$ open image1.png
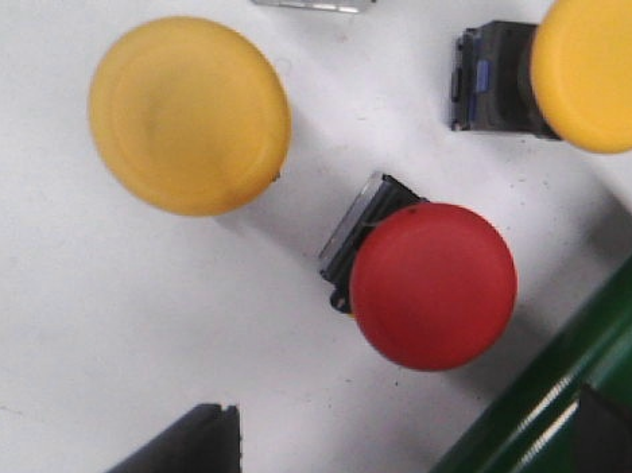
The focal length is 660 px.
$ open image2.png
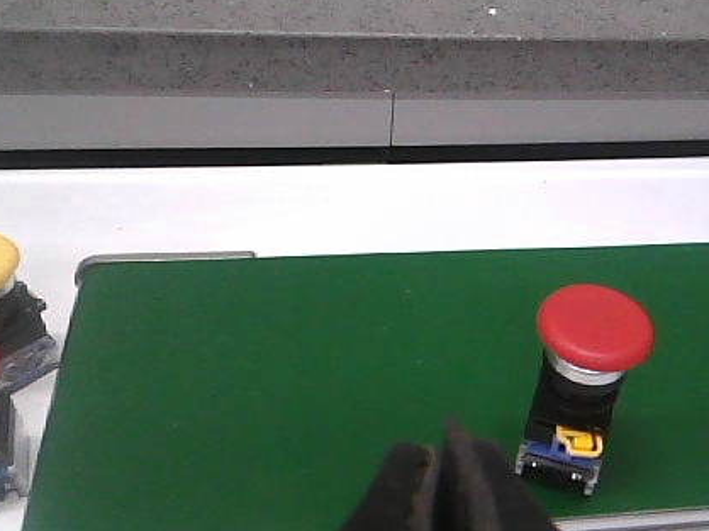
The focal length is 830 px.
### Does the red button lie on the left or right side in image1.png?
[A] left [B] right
[B] right

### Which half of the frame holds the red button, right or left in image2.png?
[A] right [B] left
[A] right

